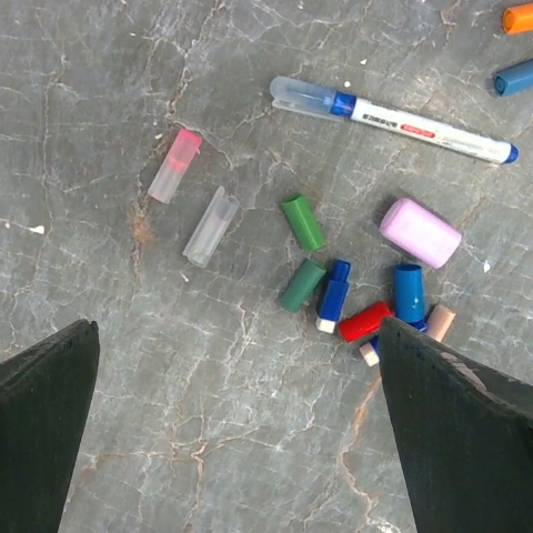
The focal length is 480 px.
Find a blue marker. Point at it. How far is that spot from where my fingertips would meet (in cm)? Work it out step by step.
Where the fingertips would meet: at (236, 328), depth: about 14.9 cm
Blue marker: at (334, 294), depth: about 26.7 cm
Ahead = object depth - fingertip depth = 26.7 - 14.9 = 11.8 cm
Right of the fingertips: about 5.3 cm
Down from the fingertips: about -0.4 cm
Total distance = sqrt(ahead^2 + right^2 + down^2) = sqrt(11.8^2 + 5.3^2 + (-0.4)^2) = 12.9 cm
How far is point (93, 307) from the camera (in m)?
0.280
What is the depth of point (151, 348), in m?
0.288
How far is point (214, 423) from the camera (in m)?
0.303
